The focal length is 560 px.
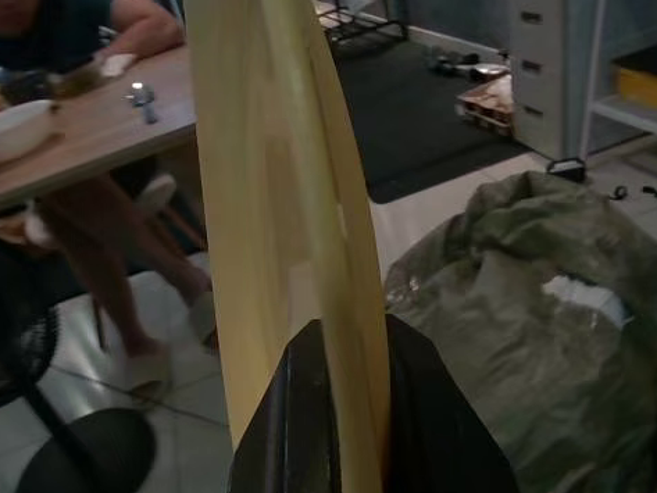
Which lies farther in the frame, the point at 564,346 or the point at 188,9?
the point at 564,346

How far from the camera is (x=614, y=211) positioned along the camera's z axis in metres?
0.698

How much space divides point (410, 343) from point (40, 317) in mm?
1074

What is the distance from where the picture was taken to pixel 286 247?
17.0 cm

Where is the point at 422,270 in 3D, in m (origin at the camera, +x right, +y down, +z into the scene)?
(0.136, 0.035, 0.830)

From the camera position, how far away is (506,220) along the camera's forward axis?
740 millimetres

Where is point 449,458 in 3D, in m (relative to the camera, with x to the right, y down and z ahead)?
(0.014, 0.025, 0.067)

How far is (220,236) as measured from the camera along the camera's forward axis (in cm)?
20.4

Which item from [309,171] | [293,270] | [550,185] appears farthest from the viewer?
[550,185]

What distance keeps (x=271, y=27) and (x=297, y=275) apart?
10.1 centimetres

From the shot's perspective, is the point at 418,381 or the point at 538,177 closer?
the point at 418,381

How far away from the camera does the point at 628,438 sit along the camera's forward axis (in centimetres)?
55.1

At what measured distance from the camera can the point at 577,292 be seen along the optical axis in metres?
0.632

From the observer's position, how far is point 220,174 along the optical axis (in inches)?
7.71

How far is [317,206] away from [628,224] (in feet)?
2.311

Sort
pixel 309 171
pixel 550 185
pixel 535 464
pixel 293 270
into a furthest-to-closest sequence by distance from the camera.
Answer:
1. pixel 550 185
2. pixel 535 464
3. pixel 293 270
4. pixel 309 171

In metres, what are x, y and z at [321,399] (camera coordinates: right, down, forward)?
(-0.001, 0.020, 0.073)

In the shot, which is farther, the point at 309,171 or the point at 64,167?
the point at 64,167

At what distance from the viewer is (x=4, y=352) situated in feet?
3.235

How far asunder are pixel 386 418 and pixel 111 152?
0.703 meters

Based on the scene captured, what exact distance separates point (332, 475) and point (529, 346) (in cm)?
58.9

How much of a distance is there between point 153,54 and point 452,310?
3.000 feet

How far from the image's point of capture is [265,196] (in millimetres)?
175
